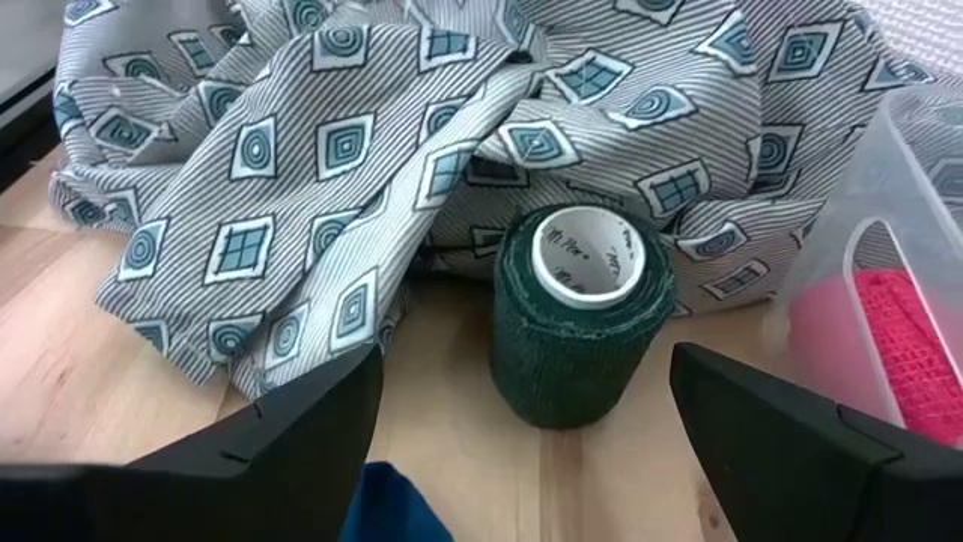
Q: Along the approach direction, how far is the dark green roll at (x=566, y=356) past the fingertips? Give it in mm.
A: Approximately 8mm.
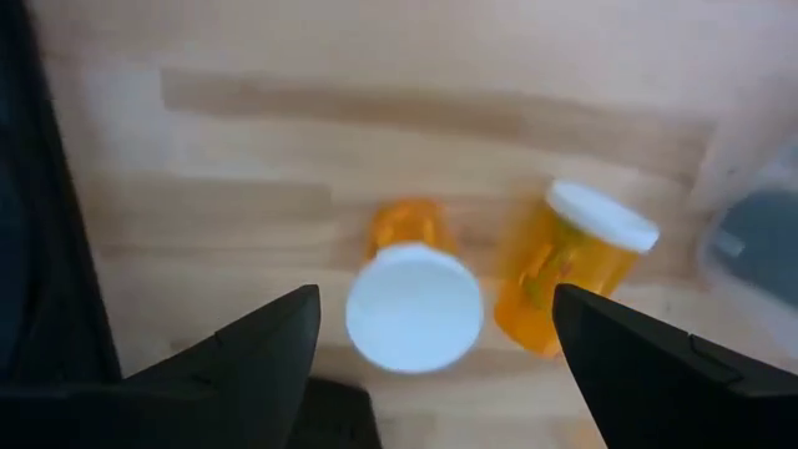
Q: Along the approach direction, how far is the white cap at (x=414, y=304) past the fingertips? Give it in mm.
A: Approximately 20mm.
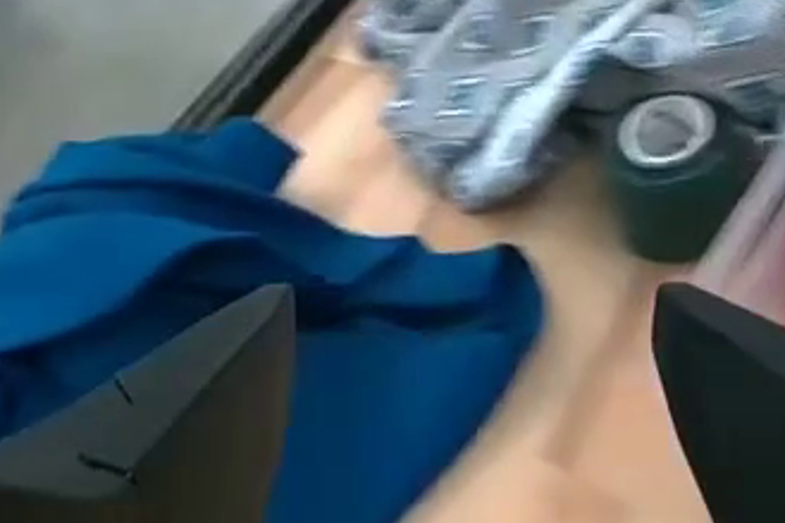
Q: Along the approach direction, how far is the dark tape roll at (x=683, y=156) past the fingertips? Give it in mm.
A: Approximately 160mm.
